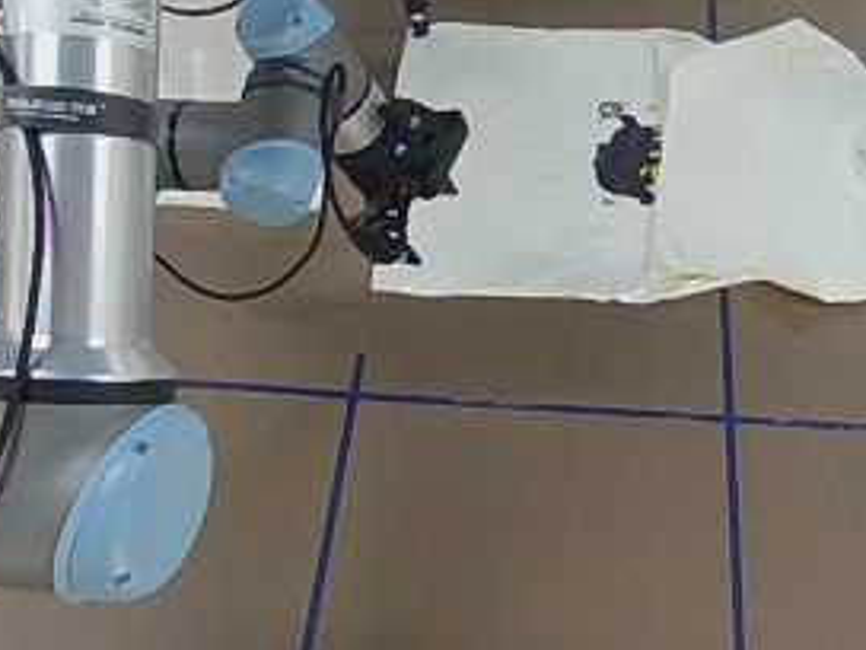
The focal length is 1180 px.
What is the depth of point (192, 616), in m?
1.099
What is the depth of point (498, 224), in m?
1.394
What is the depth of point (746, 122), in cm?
150.0
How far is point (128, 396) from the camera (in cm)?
65.5
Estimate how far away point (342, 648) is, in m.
1.088
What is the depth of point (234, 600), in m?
1.113
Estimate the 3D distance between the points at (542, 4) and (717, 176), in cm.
40.9
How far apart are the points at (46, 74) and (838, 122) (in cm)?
111.7
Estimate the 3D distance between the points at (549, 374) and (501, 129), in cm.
40.2
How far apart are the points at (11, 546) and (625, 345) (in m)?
0.780
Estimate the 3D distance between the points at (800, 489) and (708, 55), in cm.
65.8
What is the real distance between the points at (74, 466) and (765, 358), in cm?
83.4
